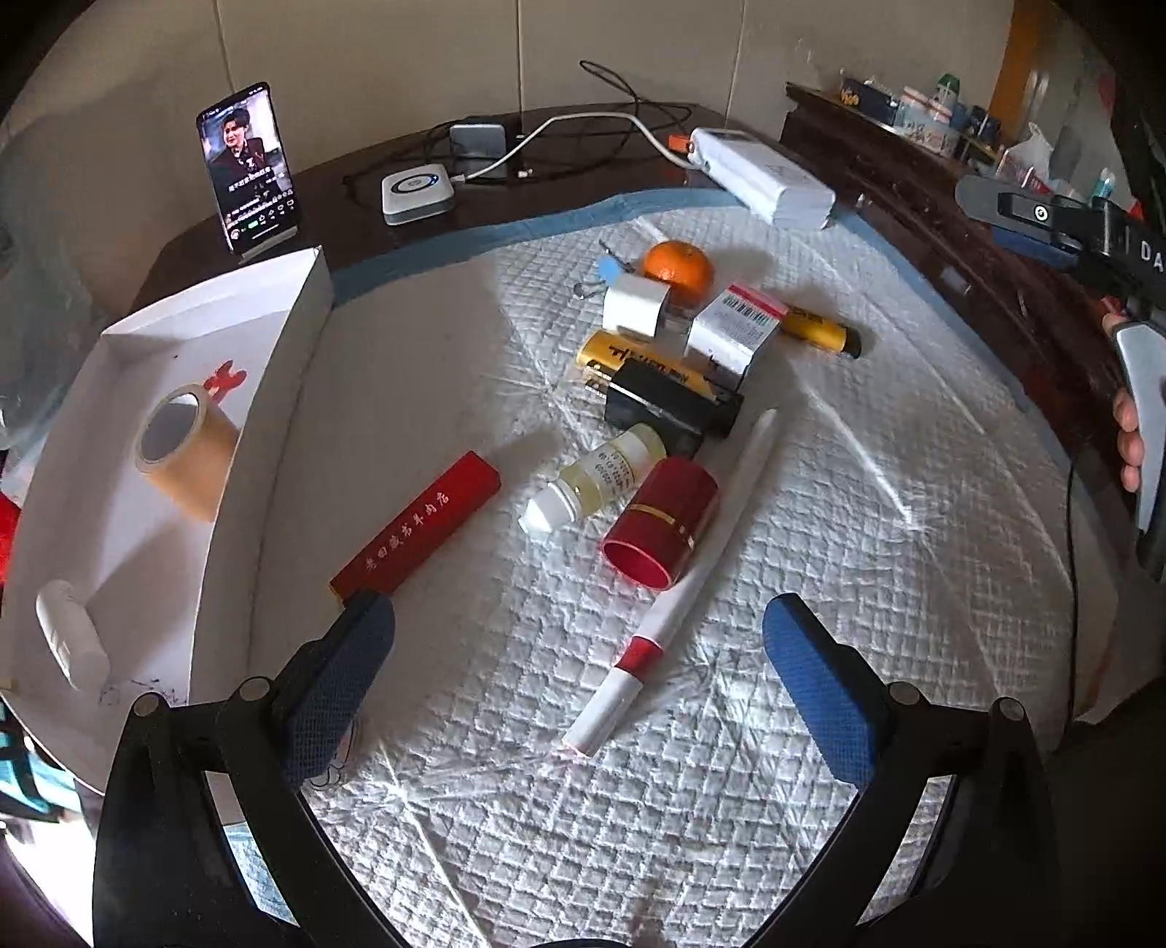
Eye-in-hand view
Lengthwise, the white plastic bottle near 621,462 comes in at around 6.2 centimeters.
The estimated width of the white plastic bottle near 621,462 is 2.0 centimeters.
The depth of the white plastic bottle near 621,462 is 16.7 centimeters.
